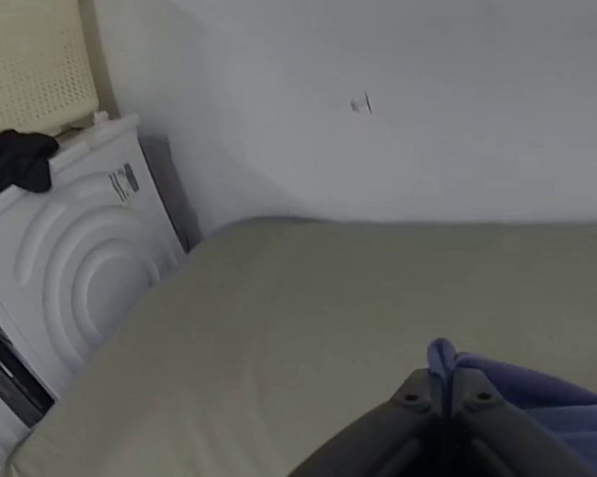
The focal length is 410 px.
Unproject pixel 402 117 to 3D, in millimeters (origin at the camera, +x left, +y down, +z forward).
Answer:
(-208, -252, 807)

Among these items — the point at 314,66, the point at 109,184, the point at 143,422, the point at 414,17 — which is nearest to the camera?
the point at 143,422

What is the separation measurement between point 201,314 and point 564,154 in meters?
0.782

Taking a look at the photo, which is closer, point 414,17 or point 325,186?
point 414,17

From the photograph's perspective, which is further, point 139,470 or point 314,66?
point 314,66

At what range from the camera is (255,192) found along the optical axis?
1.117 m

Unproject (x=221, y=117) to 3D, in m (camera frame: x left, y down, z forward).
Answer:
(0.212, -0.300, 1.040)

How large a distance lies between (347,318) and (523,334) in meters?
0.278

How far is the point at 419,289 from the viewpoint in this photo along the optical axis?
663 millimetres

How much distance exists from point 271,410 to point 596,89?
0.776 m

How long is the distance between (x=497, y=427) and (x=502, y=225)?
774 millimetres

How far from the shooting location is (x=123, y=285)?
1008mm

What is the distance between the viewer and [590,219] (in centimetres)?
69.0

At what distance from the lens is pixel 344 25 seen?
0.761 meters

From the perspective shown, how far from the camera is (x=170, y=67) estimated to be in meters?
1.042

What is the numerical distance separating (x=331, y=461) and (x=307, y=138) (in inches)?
35.99

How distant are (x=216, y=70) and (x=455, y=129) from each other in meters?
0.604

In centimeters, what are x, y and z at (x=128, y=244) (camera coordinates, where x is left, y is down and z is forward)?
(44.1, 2.2, 102.4)

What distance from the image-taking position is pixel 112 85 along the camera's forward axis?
119.3 centimetres

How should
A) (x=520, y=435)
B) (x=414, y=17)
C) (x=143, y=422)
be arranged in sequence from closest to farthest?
(x=520, y=435) < (x=143, y=422) < (x=414, y=17)

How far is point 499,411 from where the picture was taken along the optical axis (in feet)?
0.261

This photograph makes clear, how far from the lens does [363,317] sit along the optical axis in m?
0.649
